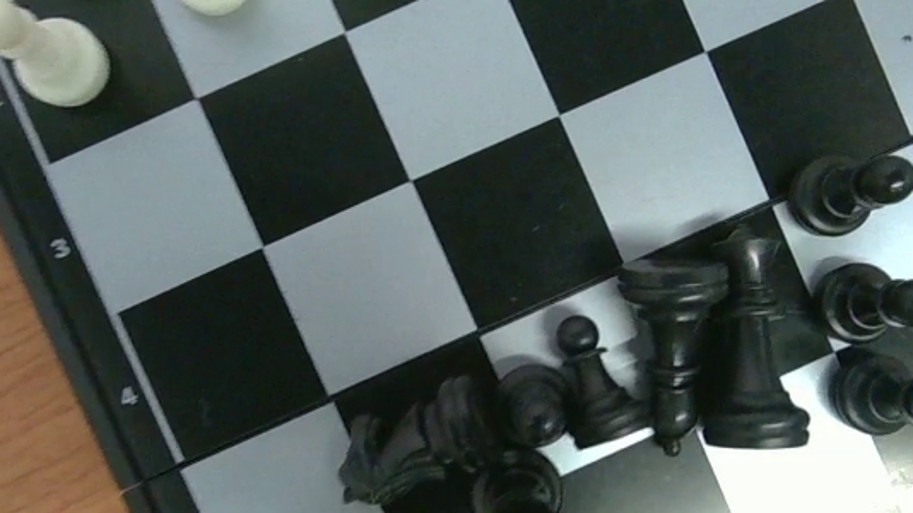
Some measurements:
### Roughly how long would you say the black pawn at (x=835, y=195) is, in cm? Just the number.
2.1

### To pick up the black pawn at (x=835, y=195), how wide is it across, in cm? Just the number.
1.3

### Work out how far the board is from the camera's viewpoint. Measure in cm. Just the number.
12.9

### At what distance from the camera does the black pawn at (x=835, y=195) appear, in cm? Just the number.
12.2

